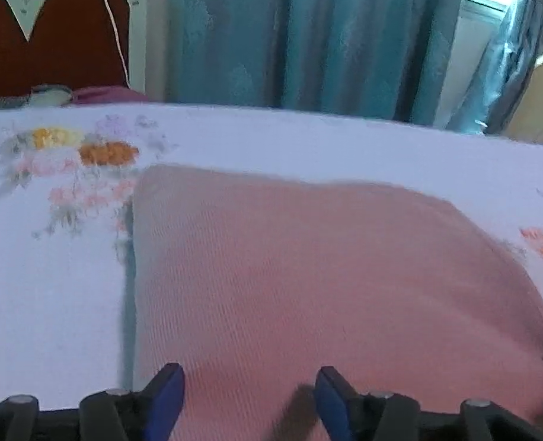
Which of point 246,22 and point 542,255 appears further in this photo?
point 246,22

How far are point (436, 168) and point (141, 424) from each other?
0.479 metres

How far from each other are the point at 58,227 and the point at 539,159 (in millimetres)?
671

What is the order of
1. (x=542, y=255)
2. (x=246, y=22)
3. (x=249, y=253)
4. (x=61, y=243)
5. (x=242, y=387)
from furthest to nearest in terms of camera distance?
(x=246, y=22), (x=542, y=255), (x=61, y=243), (x=249, y=253), (x=242, y=387)

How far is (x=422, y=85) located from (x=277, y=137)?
3.249 feet

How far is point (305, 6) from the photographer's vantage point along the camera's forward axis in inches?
47.03

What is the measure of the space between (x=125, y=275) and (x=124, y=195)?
0.108 m

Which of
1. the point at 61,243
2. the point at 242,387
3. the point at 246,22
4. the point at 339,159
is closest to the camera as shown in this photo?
the point at 242,387

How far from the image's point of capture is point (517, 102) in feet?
4.482

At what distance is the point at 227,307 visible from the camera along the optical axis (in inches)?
8.11

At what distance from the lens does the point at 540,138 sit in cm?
151.3

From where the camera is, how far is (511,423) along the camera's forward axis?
0.081m

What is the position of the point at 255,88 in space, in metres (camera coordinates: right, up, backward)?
(-0.045, 0.403, -1.308)

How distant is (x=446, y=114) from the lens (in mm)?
1467

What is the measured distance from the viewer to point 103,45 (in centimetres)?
121.3

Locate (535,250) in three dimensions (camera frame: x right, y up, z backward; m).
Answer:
(0.261, -0.022, -0.381)

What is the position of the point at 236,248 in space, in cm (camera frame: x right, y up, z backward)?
(-1.9, -1.5, -24.3)

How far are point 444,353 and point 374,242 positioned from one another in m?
0.089

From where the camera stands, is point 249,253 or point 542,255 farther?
point 542,255

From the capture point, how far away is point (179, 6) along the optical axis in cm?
123.8

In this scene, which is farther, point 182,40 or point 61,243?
point 182,40

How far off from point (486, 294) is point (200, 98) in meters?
1.206

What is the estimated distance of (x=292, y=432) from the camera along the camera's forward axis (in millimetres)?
156
